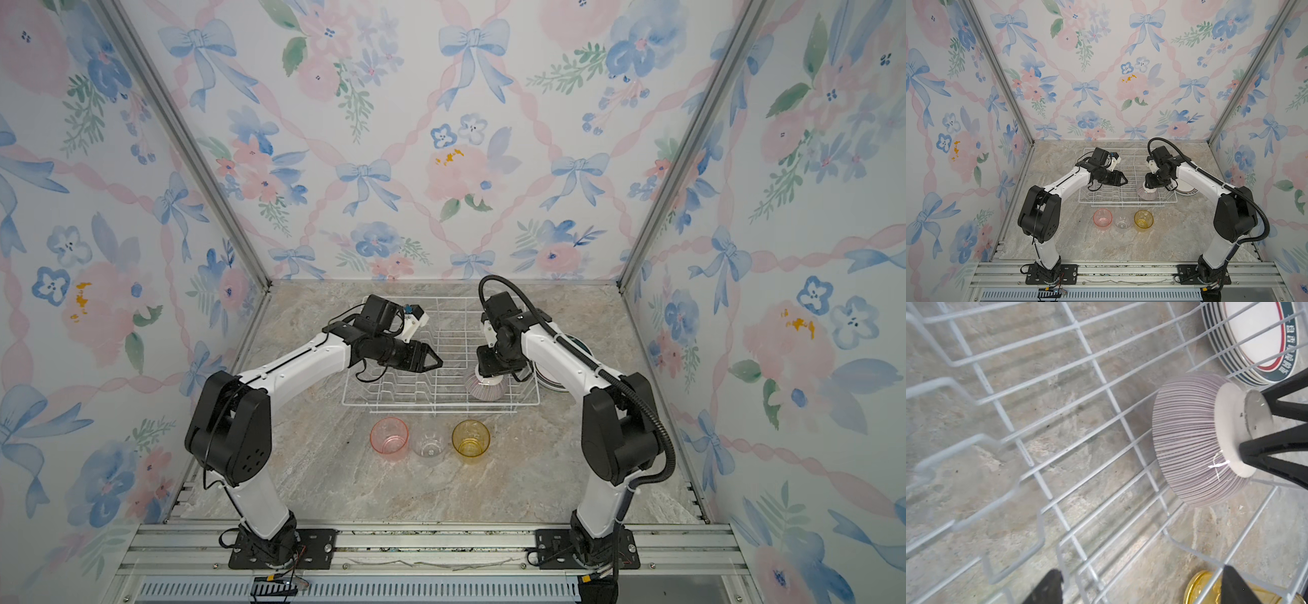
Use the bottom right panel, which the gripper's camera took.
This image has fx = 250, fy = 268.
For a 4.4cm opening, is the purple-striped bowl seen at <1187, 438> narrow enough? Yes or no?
No.
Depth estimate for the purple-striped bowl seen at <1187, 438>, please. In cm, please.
~17.6cm.
